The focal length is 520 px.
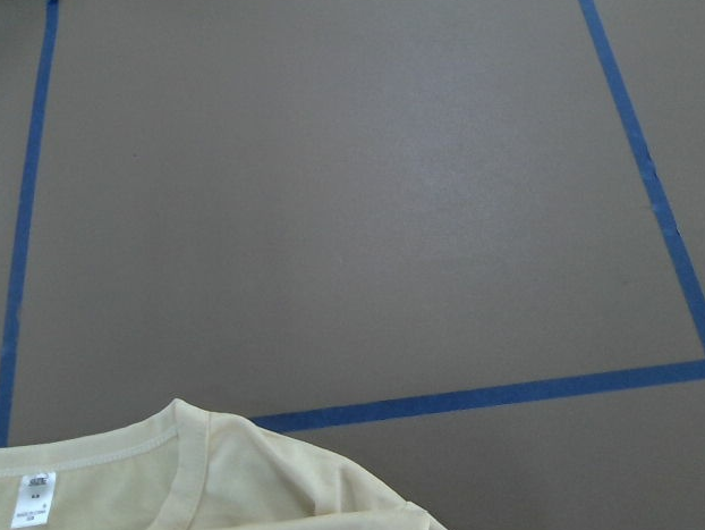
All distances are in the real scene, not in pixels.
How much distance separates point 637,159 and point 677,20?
0.389ft

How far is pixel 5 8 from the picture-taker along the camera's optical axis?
1.372ft

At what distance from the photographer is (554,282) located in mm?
299

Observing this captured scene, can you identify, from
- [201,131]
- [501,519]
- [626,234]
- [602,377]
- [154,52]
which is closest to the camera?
[501,519]

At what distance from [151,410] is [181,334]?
44mm

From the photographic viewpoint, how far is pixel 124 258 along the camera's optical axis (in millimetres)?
326

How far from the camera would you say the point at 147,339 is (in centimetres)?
30.5

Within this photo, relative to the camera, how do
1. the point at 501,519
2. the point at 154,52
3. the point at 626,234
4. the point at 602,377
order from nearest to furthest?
the point at 501,519 < the point at 602,377 < the point at 626,234 < the point at 154,52

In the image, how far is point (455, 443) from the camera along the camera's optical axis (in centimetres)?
27.2

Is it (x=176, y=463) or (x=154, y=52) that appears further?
(x=154, y=52)

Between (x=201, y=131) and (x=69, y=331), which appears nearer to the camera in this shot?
(x=69, y=331)

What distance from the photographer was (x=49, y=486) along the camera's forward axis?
0.884 ft

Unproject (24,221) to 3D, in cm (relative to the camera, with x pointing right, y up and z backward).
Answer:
(-21.6, 2.8, -34.3)

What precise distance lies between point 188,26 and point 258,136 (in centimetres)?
12.0

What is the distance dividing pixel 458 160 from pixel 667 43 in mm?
168

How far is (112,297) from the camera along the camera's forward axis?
12.48 inches

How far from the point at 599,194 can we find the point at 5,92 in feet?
1.381

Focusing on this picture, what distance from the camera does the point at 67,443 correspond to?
27.7cm

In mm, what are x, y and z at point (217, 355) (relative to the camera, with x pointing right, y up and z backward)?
(-77, -52, -298)

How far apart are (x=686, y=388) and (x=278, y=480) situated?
0.708 ft

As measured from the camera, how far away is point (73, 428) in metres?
0.290

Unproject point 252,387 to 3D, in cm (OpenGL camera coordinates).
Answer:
(-5.5, -6.8, -28.9)

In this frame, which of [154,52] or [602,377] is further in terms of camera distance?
[154,52]
